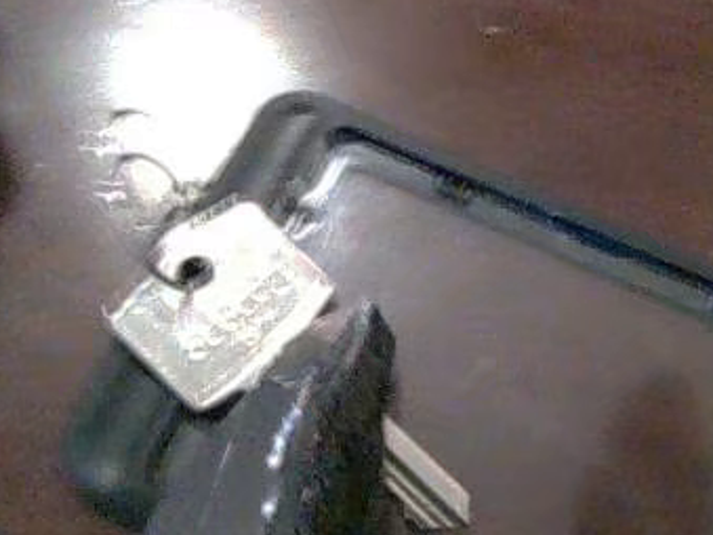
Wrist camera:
Input: At what distance from the camera does point (291, 182) appear? No need to be exact.
Output: 13 cm
Input: From this vantage point, how far off is the flat black-framed card holder at pixel (503, 357)? No need to be exact.
Output: 12 cm
Input: which one closer to camera, the small silver key at pixel (223, 306) or point (280, 426)?
Output: point (280, 426)
Input: Tell me the distance from the viewpoint to point (377, 218). No need to be exact.
Output: 13 cm
Input: From the camera, how far is point (533, 182)? No need to be exact.
Output: 13 cm
Input: So how far away from us is point (266, 142) in this picture? No need to be exact.
Output: 13 cm
Input: From where this photo was taken, how far away is point (299, 481)? No need to be exact.
Output: 8 cm
Input: From where this photo was taken, how far away is point (350, 430)? No need to be exact.
Output: 9 cm
